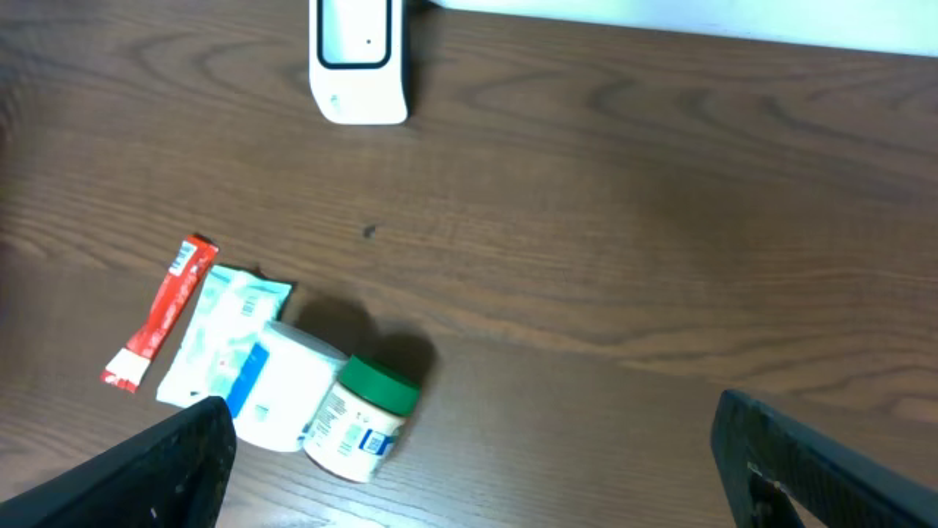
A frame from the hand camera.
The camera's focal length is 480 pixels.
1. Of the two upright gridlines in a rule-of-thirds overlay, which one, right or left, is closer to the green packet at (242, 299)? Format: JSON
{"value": "left"}
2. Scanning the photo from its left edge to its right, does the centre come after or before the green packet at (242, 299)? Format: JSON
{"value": "after"}
